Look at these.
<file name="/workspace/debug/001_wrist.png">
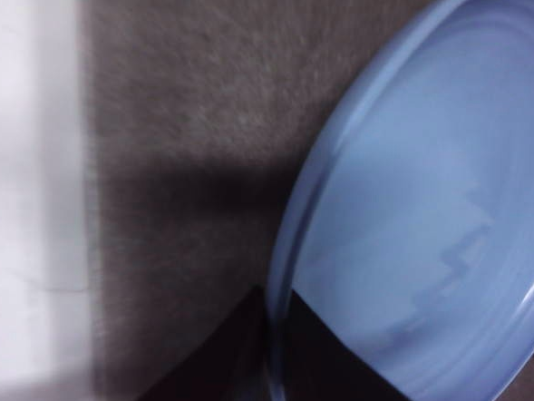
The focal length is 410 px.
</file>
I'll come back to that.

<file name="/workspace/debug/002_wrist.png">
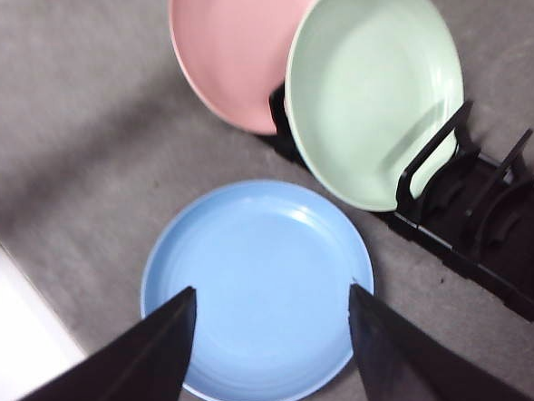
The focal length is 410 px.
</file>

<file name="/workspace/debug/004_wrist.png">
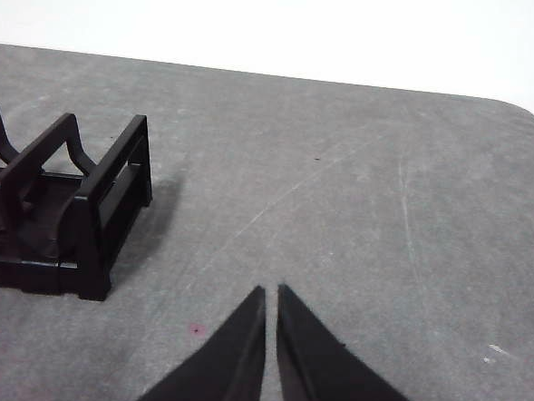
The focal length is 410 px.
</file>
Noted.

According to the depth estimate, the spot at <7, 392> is 8 inches from the camera.
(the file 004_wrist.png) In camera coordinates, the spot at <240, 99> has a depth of 23 inches.
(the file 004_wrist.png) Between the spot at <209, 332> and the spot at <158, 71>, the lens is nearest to the spot at <209, 332>.
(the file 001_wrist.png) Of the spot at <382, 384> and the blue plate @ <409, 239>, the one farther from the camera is the blue plate @ <409, 239>.
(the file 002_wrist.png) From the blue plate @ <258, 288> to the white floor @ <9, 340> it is 9 inches.
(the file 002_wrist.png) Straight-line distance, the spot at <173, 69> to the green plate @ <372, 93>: 11 inches.
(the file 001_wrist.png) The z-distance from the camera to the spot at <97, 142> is 5 inches.
